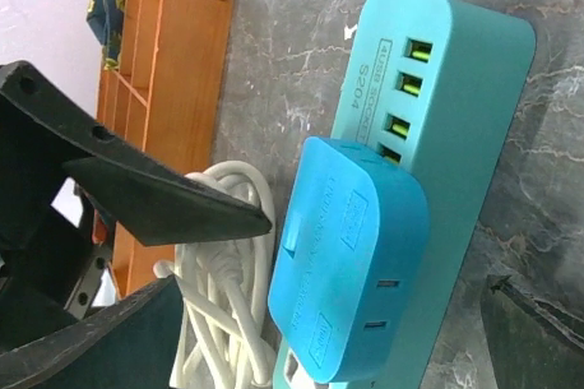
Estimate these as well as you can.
Which way is the teal power strip at (441,52), left or right of the gripper jaws?
=> right
Left/right offset of the blue folding adapter at (356,230) with respect to the end effector?
=> 0.007 meters right
How far ahead of the fingertips, in the direction they point, is the blue folding adapter at (356,230)?
=> 0.010 meters
